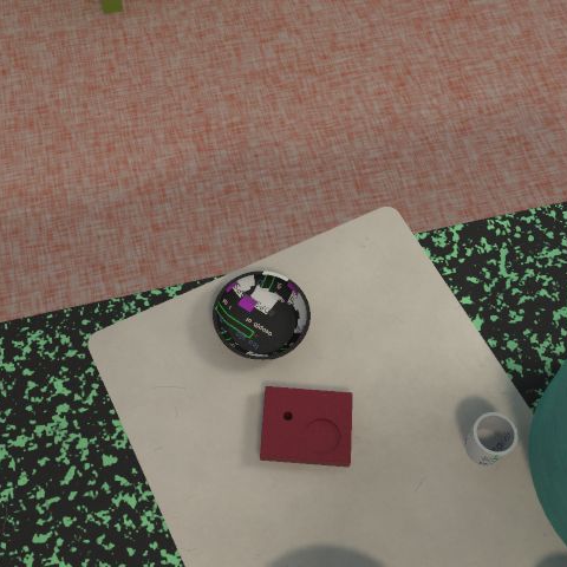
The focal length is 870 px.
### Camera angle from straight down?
Roughly 27°.

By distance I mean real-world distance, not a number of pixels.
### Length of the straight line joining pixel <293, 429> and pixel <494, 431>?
Roughly 16 centimetres.

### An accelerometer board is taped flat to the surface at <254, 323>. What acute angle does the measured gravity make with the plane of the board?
Roughly 90°.

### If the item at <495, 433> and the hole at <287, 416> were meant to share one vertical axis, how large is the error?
Roughly 16 centimetres.

